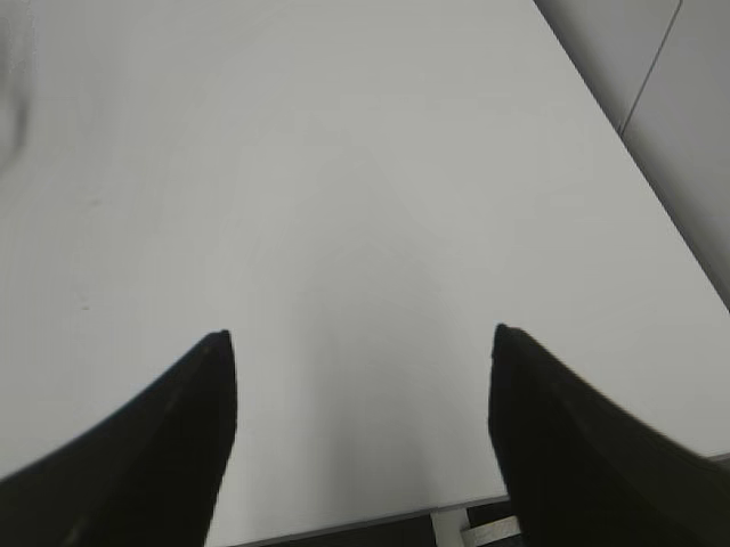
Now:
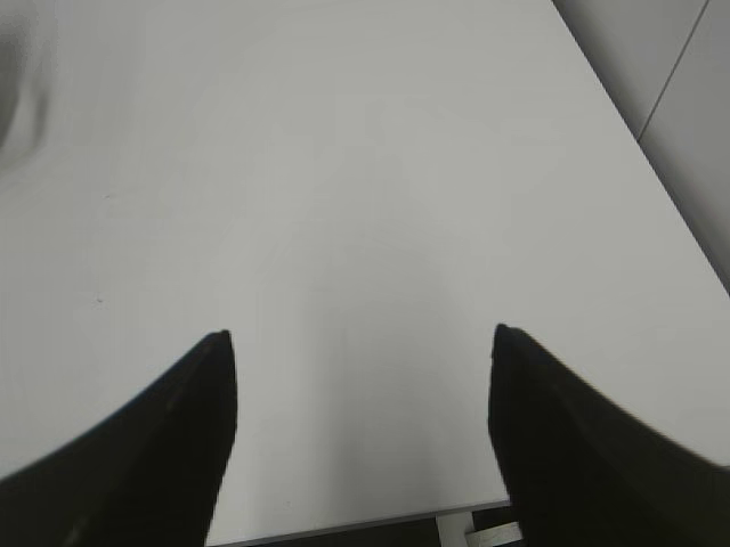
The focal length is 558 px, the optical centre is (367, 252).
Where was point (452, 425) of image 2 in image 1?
[445, 422]
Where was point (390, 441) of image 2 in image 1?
[384, 440]
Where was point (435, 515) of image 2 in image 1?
[430, 512]
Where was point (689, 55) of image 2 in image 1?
[669, 51]
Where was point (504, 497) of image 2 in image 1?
[502, 492]
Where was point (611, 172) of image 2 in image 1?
[596, 168]
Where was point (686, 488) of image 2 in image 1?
on the gripper
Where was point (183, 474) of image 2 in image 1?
on the gripper
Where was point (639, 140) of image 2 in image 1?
[622, 136]
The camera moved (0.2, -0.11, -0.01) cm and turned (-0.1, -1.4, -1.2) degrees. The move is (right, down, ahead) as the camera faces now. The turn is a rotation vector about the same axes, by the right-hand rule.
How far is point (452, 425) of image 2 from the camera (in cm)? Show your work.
Same point in image 1: (445, 422)
Lens distortion: small
Corrected for the turn = (445, 422) rotated by (0.1, 1.4, 1.2) degrees = (455, 423)
Shift in x = 455 - 452 = 3 px, too small to triangulate
Depth by eye ≈ 33.0 cm
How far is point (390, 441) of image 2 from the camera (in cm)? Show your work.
Same point in image 1: (384, 440)
Lens distortion: small
Corrected for the turn = (384, 440) rotated by (0.1, 1.4, 1.2) degrees = (394, 440)
Shift in x = 394 - 390 = 4 px, too small to triangulate
Depth by eye ≈ 32.5 cm
